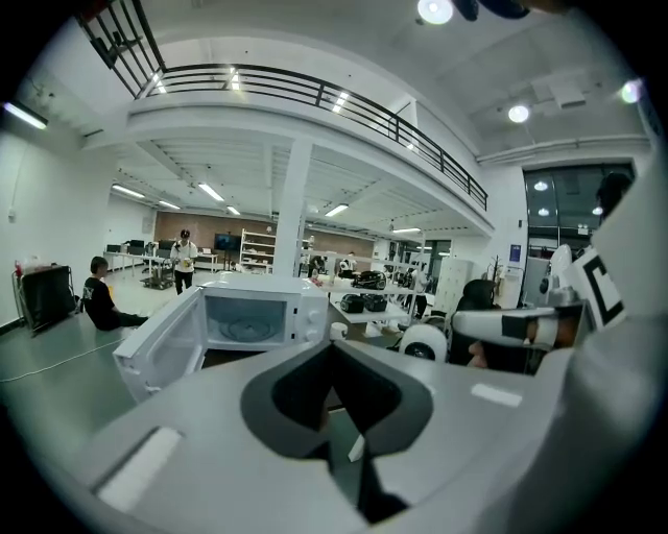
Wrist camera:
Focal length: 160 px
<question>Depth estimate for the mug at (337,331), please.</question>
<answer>61.9 centimeters</answer>
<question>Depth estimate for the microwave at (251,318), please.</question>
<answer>65.6 centimeters</answer>
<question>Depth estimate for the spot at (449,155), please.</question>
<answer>241.4 centimeters</answer>
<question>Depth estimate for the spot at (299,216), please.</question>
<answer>148.2 centimeters</answer>
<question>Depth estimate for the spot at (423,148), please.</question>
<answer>219.4 centimeters</answer>
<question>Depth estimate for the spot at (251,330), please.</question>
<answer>56.9 centimeters</answer>
